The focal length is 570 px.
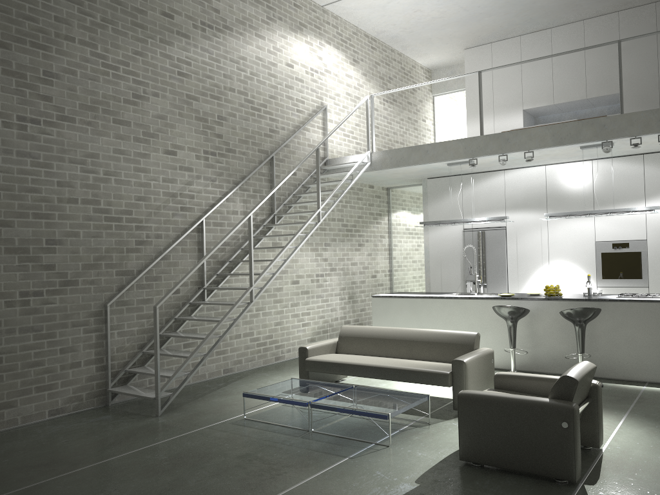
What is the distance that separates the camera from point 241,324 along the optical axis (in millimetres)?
8119

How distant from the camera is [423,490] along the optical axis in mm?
3804

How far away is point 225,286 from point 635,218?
240 inches

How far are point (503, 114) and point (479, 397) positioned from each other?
8893mm

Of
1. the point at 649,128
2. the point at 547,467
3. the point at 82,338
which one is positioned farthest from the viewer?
the point at 649,128

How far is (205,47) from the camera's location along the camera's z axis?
7758 millimetres

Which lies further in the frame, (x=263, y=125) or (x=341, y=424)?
(x=263, y=125)

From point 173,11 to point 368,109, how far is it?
3.45m

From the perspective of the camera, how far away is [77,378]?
20.0ft

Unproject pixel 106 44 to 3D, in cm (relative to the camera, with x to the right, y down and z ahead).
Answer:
(-255, -232, 652)

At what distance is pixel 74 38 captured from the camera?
620cm

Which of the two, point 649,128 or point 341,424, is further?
point 649,128

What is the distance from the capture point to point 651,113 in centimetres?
706

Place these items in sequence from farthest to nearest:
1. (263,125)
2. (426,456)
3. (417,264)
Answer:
1. (417,264)
2. (263,125)
3. (426,456)

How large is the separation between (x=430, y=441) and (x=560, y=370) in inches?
128

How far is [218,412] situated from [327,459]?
1889 millimetres

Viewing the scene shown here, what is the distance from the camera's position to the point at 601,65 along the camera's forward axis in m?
10.7

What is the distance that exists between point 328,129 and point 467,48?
14.1 ft

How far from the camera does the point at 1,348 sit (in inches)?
216

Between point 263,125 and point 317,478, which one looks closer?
point 317,478

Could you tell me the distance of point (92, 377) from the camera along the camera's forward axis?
6231mm

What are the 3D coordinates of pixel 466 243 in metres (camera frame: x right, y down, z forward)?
(2.39, -0.06, 9.98)

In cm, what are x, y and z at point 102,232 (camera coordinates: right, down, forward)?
(-255, -17, 639)
